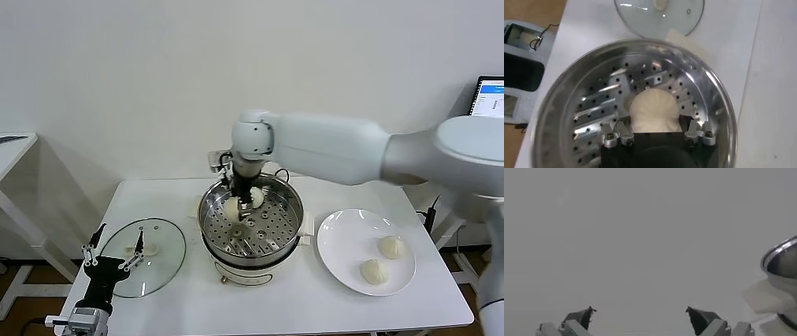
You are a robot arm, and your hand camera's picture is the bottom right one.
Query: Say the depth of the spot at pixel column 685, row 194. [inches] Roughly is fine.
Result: Somewhere near 25 inches.
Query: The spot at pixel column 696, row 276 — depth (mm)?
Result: 662 millimeters from the camera.
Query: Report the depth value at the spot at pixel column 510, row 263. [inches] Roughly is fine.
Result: I'd say 24 inches.
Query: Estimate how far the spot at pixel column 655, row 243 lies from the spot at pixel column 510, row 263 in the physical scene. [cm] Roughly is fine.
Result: Roughly 37 centimeters.
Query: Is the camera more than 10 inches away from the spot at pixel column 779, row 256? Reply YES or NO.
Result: YES
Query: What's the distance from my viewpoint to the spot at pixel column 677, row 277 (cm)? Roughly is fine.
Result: Estimated at 66 centimeters.
